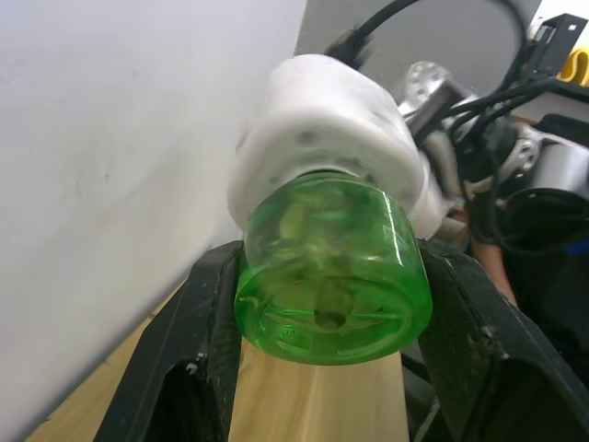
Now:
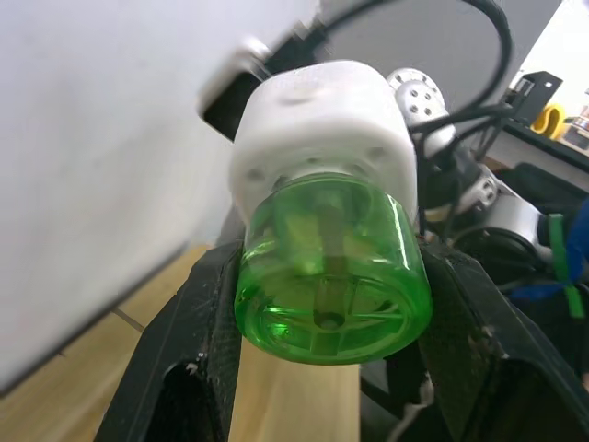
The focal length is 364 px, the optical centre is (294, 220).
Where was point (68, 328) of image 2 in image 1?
[108, 337]
